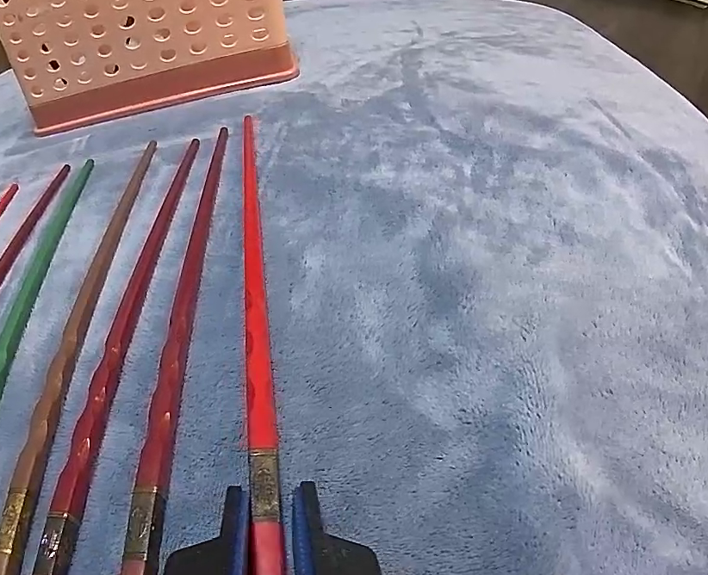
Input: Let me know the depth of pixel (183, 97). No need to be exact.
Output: 31 centimeters
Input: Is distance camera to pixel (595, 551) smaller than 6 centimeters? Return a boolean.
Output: False
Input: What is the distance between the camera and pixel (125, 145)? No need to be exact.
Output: 27 centimeters
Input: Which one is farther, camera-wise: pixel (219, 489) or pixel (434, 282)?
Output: Pixel (434, 282)
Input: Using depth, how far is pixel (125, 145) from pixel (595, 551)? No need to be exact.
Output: 28 centimeters
